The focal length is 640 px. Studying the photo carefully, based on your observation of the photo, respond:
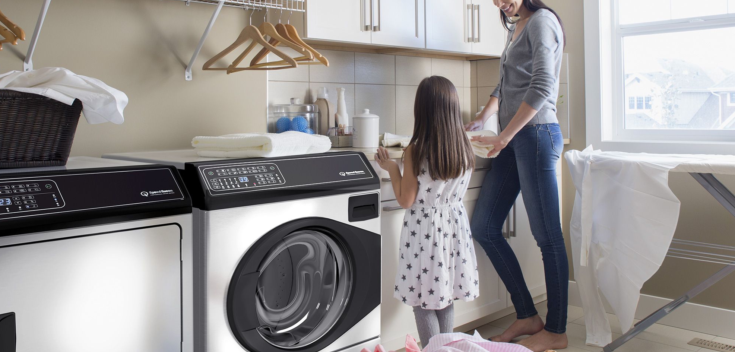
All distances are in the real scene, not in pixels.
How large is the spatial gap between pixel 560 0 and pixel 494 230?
1348 millimetres

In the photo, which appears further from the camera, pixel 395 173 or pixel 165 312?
pixel 395 173

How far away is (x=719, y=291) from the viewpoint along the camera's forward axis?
9.14 ft

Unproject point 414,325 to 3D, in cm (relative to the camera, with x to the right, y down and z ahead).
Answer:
(18, 57, 242)

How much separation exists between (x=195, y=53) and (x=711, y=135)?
2252mm

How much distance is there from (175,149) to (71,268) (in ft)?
3.08

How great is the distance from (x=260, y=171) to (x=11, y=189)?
0.59 meters

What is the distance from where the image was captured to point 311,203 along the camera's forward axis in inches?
69.1

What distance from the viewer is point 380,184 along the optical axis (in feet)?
6.60

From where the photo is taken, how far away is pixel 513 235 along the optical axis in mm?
2838

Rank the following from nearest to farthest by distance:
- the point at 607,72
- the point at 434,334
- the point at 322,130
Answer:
the point at 434,334 < the point at 322,130 < the point at 607,72

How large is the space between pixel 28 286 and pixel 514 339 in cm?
194

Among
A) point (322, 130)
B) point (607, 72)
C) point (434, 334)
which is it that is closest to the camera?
point (434, 334)

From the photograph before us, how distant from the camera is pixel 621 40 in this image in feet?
10.3

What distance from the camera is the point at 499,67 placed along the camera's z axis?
129 inches

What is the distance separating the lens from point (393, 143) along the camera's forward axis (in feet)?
8.15

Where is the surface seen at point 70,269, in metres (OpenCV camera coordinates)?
(-0.63, 0.20, 1.35)

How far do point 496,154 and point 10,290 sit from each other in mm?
1664

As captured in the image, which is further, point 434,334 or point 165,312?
point 434,334

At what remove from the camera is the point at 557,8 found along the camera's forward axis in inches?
127

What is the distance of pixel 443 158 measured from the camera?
2.04m

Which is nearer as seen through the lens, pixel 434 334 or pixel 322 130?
pixel 434 334

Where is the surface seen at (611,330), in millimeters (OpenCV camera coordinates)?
(1085, 687, 2815)
